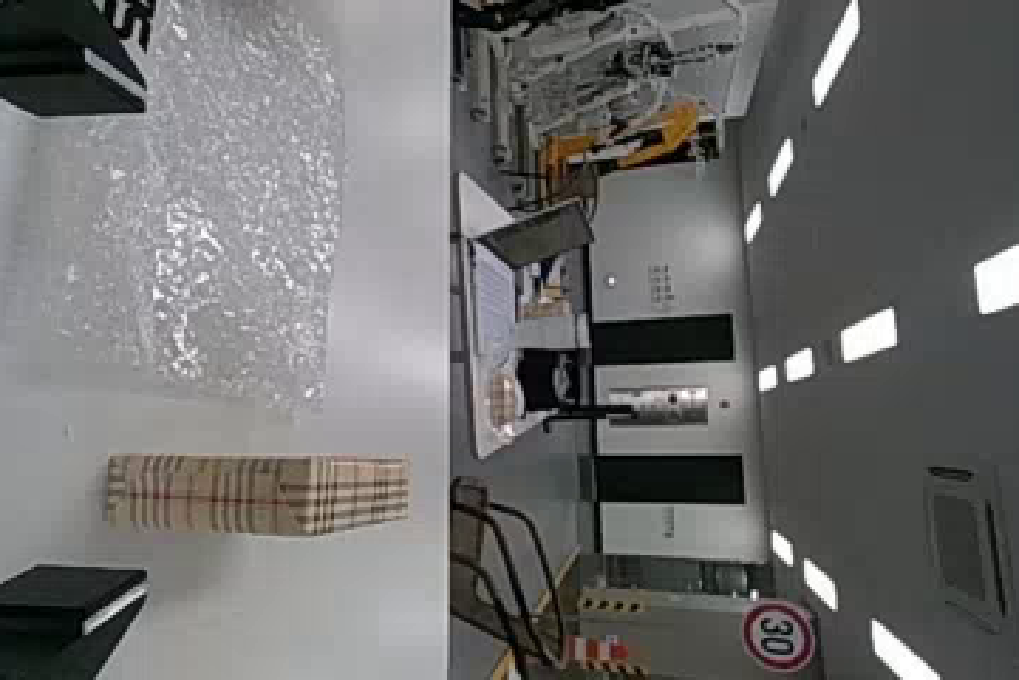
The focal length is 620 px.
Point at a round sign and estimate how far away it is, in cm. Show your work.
Position in the image: (774, 630)
Endpoints: (743, 637), (813, 637)
Size in pixels = 813 - 743 = 70 px
Actual size ~ 45.6 cm
Distance = focal length * actual size / size in pixels = 620 * 45.6 / 70 = 403.9 cm
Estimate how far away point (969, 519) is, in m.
3.390
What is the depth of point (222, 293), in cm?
34.9
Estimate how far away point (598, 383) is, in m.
8.778
